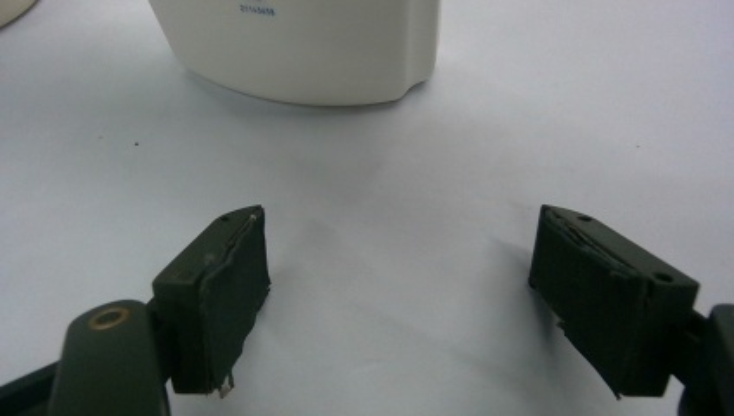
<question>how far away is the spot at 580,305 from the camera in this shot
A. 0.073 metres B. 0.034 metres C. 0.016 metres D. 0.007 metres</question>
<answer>A.</answer>
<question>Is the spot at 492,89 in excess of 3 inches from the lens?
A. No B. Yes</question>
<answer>B.</answer>
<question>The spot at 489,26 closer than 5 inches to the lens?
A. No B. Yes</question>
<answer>A.</answer>
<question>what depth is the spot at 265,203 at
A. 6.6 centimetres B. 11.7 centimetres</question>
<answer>B.</answer>
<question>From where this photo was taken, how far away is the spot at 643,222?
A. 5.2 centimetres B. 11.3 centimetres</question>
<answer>B.</answer>
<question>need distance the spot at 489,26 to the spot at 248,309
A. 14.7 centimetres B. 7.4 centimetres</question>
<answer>A.</answer>
